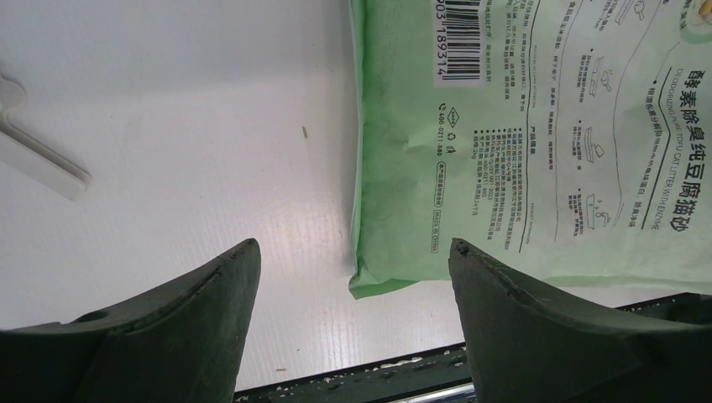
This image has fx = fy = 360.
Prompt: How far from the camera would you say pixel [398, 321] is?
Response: Its depth is about 0.316 metres.

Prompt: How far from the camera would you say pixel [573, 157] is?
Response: Its depth is about 0.242 metres.

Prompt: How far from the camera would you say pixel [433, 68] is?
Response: Its depth is about 0.208 metres.

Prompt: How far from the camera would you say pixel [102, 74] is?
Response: Its depth is about 0.212 metres.

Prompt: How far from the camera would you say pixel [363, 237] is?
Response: Its depth is about 0.255 metres.

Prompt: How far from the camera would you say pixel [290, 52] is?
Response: Its depth is about 0.227 metres.

